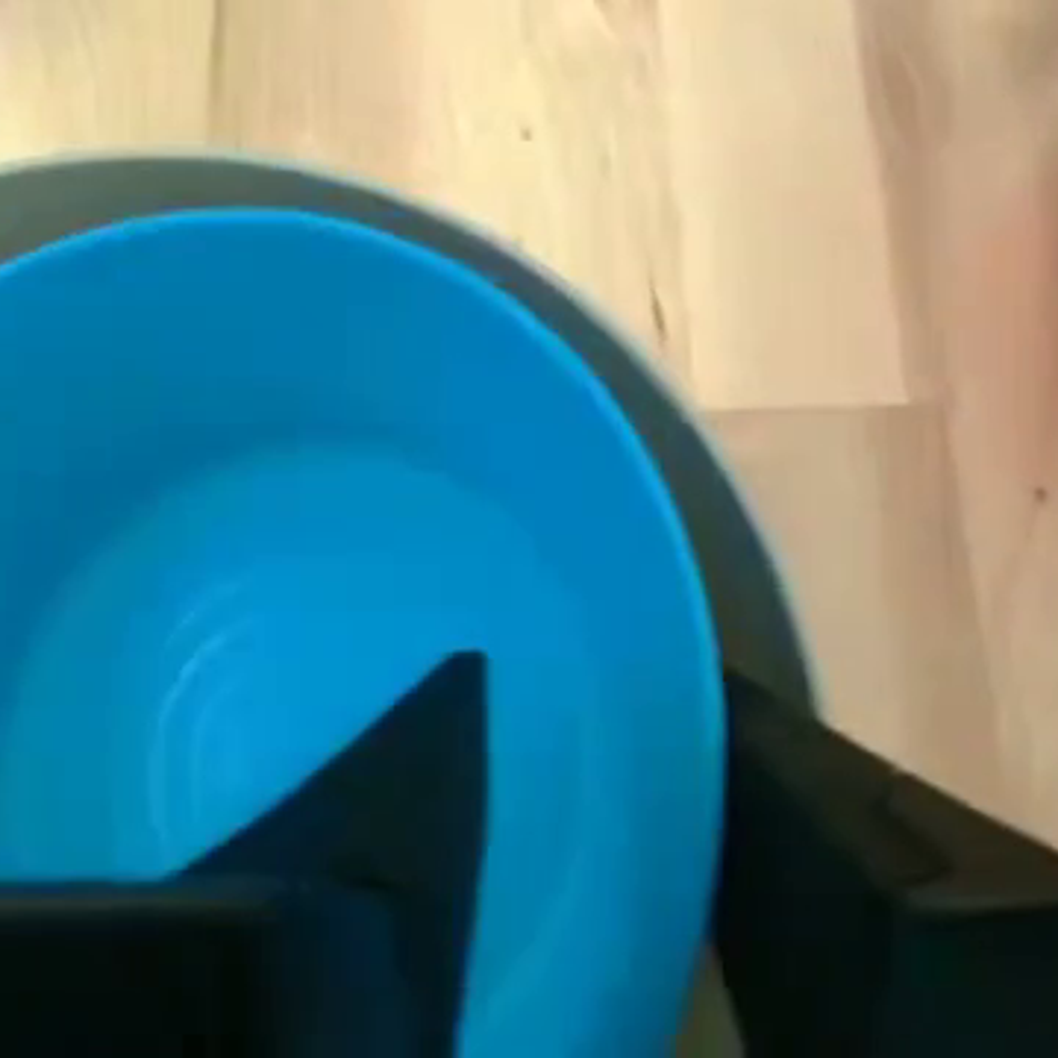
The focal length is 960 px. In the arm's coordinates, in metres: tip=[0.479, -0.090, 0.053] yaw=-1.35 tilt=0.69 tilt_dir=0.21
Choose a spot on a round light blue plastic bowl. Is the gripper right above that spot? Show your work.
Round light blue plastic bowl: at (136, 589)
Going straight down, the gripper lands at: (581, 709)
Gap right in the image ≈ -0.057 m
Gap up in the image ≈ 0.018 m
Image right, in the arm's axes = (cos(yaw), sin(yaw)) = (cos(-1.35), sin(-1.35)) = (0.219, -0.976)
Image up, in the arm's axes = (-sin(yaw), cos(yaw)) = (0.976, 0.219)
Move = gap right × image right + gap up × image up = -0.057 × (0.219, -0.976) + 0.018 × (0.976, 0.219) = (0.005, 0.060) m
Target = tip + move = (0.479, -0.090) + (0.005, 0.060) = (0.484, -0.030) m
Length of the move = √(0.005² + 0.060²) = 0.060 m
Lined up (within 0.02 m)? 0.060 ≥ 0.02, so no
